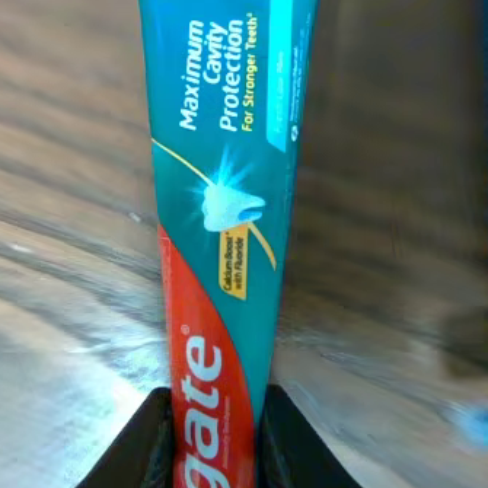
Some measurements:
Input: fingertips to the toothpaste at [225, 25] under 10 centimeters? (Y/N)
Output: Y
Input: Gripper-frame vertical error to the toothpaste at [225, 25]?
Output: 7.0 centimeters up
